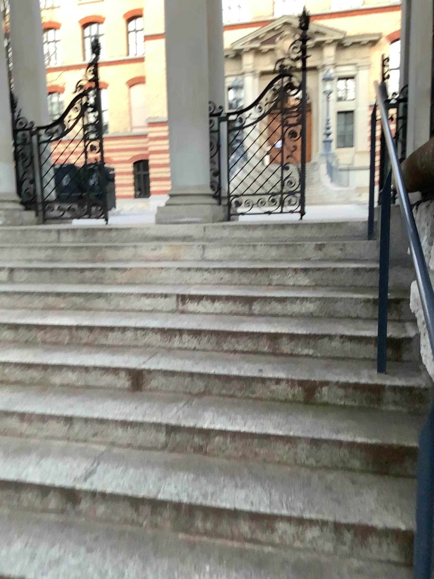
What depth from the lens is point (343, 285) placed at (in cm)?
312

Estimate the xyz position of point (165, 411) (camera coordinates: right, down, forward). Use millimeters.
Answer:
(-244, 613, 2291)

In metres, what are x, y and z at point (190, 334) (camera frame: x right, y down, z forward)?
(-0.16, 0.31, 2.85)

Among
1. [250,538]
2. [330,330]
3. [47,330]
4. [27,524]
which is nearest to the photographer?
[250,538]

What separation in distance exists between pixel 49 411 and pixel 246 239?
202 cm

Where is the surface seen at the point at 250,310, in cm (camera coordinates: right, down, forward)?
(22, 17, 303)

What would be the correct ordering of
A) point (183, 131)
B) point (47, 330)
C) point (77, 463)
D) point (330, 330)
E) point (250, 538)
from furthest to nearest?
point (183, 131), point (47, 330), point (330, 330), point (77, 463), point (250, 538)

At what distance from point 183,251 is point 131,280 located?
1.59ft

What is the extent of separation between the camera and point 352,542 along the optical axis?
166cm

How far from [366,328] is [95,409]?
5.03ft

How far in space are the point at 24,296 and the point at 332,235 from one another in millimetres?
2327

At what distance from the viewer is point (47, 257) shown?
12.7ft

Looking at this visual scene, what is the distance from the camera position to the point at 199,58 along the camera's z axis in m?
4.46

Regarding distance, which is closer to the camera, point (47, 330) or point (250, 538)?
point (250, 538)

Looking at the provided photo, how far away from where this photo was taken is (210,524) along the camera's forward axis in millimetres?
1742

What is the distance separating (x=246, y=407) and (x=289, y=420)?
0.76ft

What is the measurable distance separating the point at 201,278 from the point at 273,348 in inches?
37.5

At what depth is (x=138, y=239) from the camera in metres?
3.99

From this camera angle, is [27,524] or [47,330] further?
[47,330]

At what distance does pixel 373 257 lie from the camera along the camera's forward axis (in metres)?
3.34

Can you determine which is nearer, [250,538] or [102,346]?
[250,538]

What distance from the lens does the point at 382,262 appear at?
2723 millimetres

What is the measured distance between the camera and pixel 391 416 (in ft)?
7.07
